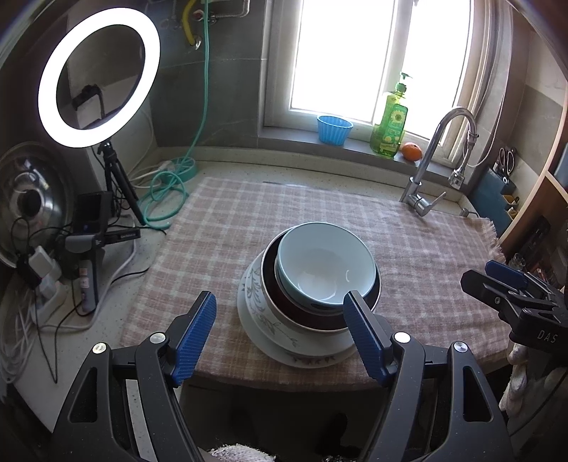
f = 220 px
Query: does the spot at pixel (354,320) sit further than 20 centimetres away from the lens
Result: no
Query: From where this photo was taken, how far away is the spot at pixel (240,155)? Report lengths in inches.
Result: around 25 inches
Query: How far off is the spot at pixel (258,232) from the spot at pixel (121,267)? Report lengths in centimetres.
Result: around 28 centimetres
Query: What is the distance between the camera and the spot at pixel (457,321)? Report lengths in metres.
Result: around 0.30 metres
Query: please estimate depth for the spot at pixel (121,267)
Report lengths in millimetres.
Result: around 333 millimetres
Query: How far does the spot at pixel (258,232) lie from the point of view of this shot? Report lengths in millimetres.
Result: around 414 millimetres
